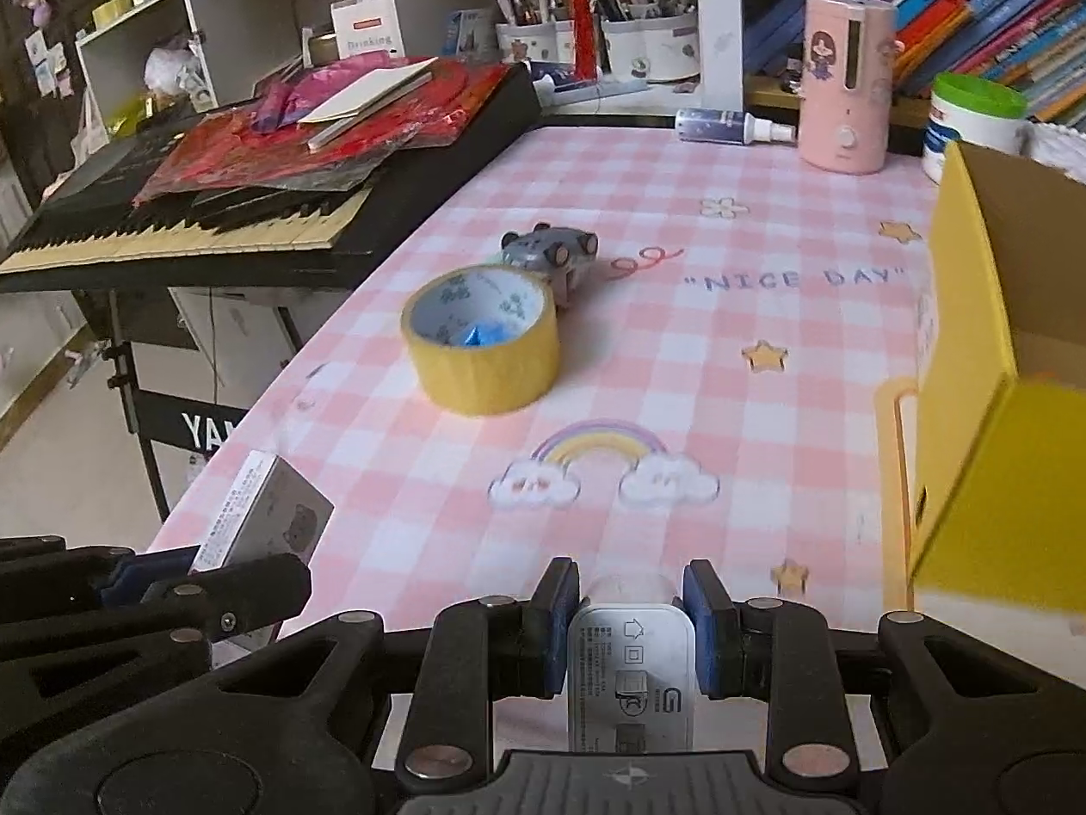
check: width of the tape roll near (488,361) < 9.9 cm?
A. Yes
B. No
A. Yes
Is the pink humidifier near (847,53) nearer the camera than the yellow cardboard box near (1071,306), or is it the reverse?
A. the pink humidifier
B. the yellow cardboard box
B. the yellow cardboard box
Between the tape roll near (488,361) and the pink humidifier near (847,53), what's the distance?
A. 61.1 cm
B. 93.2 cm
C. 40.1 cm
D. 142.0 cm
C. 40.1 cm
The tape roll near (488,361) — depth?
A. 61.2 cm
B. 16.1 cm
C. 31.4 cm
C. 31.4 cm
